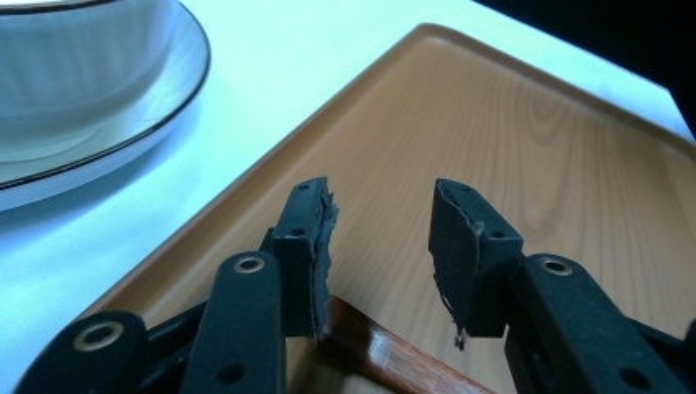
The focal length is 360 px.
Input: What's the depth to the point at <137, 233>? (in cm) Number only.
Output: 12.2
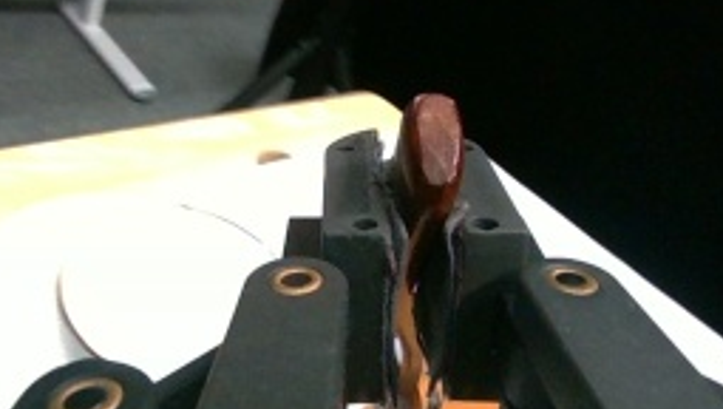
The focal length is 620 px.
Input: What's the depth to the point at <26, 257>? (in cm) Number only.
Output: 33.6
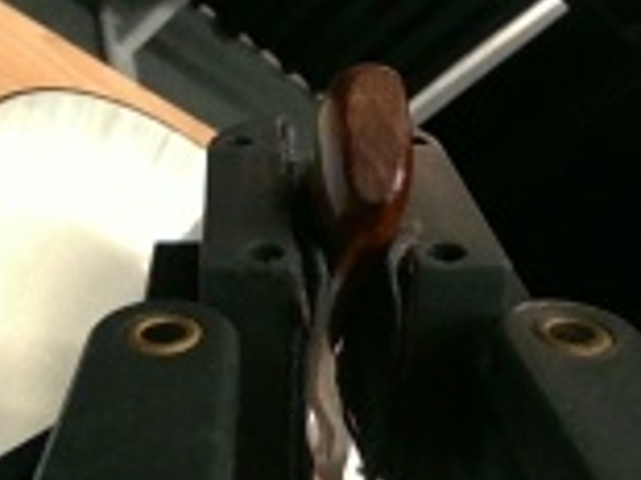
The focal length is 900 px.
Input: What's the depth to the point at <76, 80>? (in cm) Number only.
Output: 35.9
